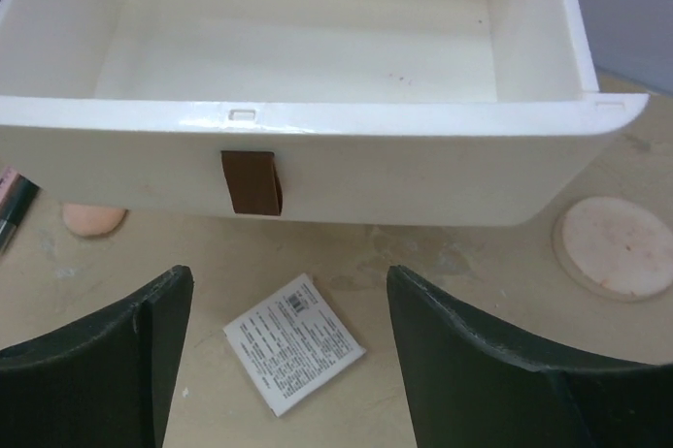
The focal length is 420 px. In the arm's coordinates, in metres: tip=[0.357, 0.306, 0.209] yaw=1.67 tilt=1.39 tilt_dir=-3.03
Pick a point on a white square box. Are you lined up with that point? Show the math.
White square box: at (293, 342)
Where the gripper would land if lowered straight down: (314, 369)
Offset right in the image ≈ -0.015 m
Offset up in the image ≈ 0.021 m
Image right, in the arm's axes = (cos(yaw), sin(yaw)) = (cos(1.67), sin(1.67)) = (-0.099, 0.995)
Image up, in the arm's axes = (-sin(yaw), cos(yaw)) = (-0.995, -0.099)
Move = offset right × image right + offset up × image up = -0.015 × (-0.099, 0.995) + 0.021 × (-0.995, -0.099) = (-0.019, -0.017) m
Goal = tip + move = (0.357, 0.306) + (-0.019, -0.017) = (0.338, 0.289) m
Distance to move = √((-0.019)² + (-0.017)²) = 0.025 m
Lined up (within 0.02 m)? 0.025 ≥ 0.02, so no
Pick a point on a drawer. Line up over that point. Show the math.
Drawer: at (117, 166)
Where the gripper would land if lowered straight down: (314, 369)
Offset right in the image ≈ -0.074 m
Offset up in the image ≈ 0.053 m
Image right, in the arm's axes = (cos(yaw), sin(yaw)) = (cos(1.67), sin(1.67)) = (-0.099, 0.995)
Image up, in the arm's axes = (-sin(yaw), cos(yaw)) = (-0.995, -0.099)
Move = offset right × image right + offset up × image up = -0.074 × (-0.099, 0.995) + 0.053 × (-0.995, -0.099) = (-0.045, -0.079) m
Goal = tip + move = (0.357, 0.306) + (-0.045, -0.079) = (0.312, 0.227) m
Distance to move = √((-0.045)² + (-0.079)²) = 0.091 m
Lined up already (within 0.02 m)? 0.091 ≥ 0.02, so no
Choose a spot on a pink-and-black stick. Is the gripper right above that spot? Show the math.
Pink-and-black stick: at (4, 214)
Where the gripper would land if lowered straight down: (314, 369)
Offset right in the image ≈ -0.284 m
Offset up in the image ≈ 0.140 m
Image right, in the arm's axes = (cos(yaw), sin(yaw)) = (cos(1.67), sin(1.67)) = (-0.099, 0.995)
Image up, in the arm's axes = (-sin(yaw), cos(yaw)) = (-0.995, -0.099)
Move = offset right × image right + offset up × image up = -0.284 × (-0.099, 0.995) + 0.140 × (-0.995, -0.099) = (-0.111, -0.296) m
Goal = tip + move = (0.357, 0.306) + (-0.111, -0.296) = (0.246, 0.010) m
Distance to move = √((-0.111)² + (-0.296)²) = 0.316 m
Lined up (within 0.02 m)? 0.316 ≥ 0.02, so no
